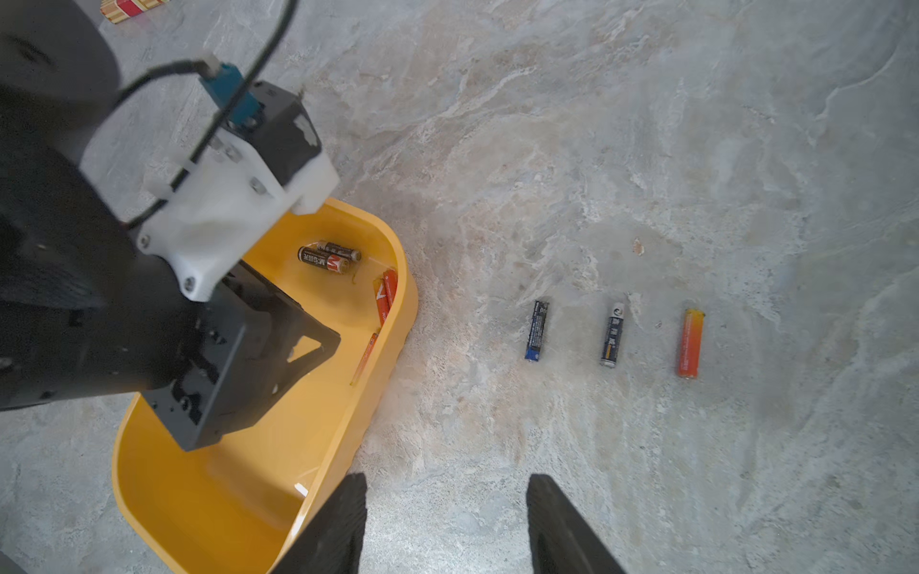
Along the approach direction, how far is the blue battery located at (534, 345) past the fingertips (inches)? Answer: 5.4 inches forward.
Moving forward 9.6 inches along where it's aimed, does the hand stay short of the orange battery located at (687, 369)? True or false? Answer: false
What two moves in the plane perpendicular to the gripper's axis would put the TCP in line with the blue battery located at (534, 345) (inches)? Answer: It's 2.5 inches right and 1.7 inches down in the gripper's frame.
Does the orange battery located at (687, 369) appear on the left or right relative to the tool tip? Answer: My answer: right.
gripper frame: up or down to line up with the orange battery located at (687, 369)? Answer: Move the gripper down.
